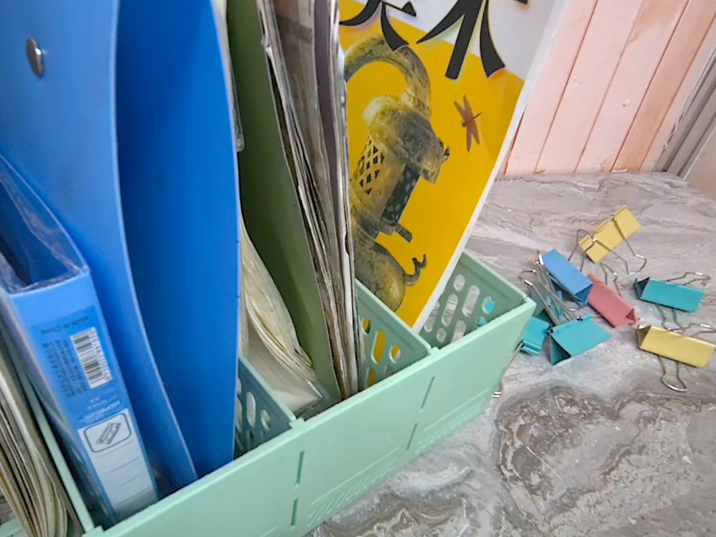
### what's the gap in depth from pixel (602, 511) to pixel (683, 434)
Pixel (683, 434) is farther from the camera than pixel (602, 511) by 6.1 centimetres.

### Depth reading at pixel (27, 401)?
The distance from the camera to pixel (27, 401) is 17.7 centimetres.

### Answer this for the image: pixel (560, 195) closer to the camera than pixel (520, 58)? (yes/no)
no

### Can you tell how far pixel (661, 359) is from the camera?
Pixel (661, 359) appears at a camera distance of 40.3 centimetres.

